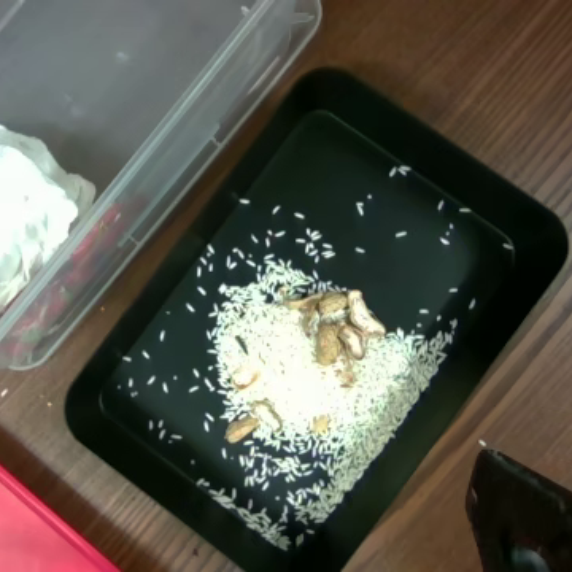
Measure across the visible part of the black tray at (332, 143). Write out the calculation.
Actual size: about 27.3 cm
Opposite edges: (178, 515), (453, 145)
Apparent size = sqrt((453 - 178)^2 + (515 - 145)^2) = 461 px
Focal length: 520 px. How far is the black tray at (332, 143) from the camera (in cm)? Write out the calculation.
Distance from the camera = focal length * actual size / apparent size = 520 * 27.3 / 461 = 30.8 cm
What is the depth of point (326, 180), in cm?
33.6
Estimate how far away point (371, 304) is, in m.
0.329
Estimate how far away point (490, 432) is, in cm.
32.4
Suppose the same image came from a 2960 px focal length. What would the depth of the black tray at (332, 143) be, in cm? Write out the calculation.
Distance from the camera = focal length * actual size / apparent size = 2960 * 27.3 / 461 = 175.3 cm
